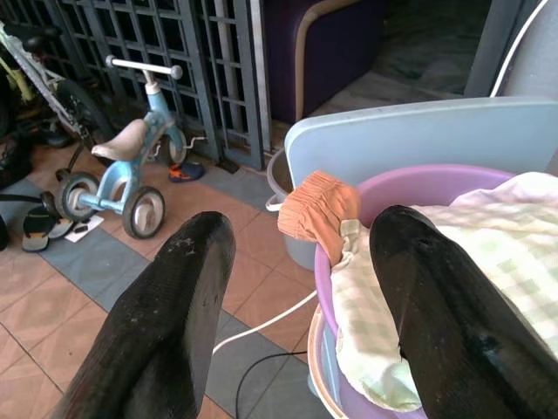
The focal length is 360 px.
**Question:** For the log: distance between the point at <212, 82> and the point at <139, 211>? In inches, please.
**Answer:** Approximately 20.7 inches

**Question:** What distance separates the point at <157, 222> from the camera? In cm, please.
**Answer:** Approximately 113.9 centimeters

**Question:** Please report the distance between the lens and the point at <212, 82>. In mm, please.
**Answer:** Approximately 1249 millimeters

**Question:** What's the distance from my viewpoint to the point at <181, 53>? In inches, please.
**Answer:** Approximately 47.9 inches

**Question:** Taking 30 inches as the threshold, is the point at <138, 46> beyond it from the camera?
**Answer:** Yes

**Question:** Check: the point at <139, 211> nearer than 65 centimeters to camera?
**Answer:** No

